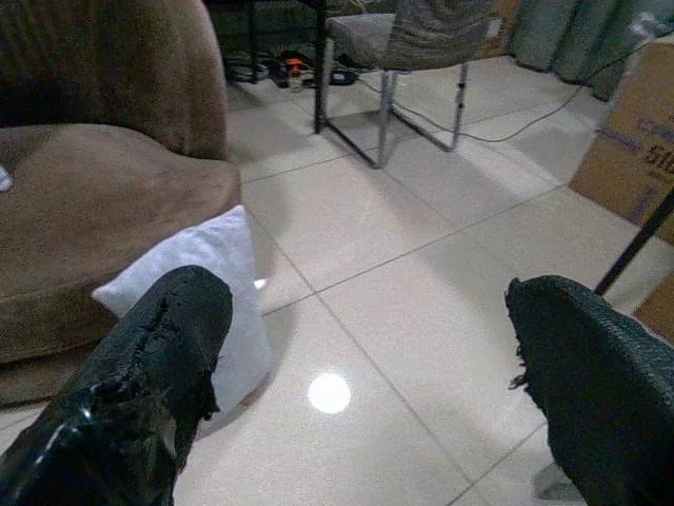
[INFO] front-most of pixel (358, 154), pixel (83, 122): pixel (83, 122)
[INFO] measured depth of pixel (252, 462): 780 millimetres
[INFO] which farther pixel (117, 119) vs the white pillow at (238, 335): pixel (117, 119)
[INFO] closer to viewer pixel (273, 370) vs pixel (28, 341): pixel (28, 341)
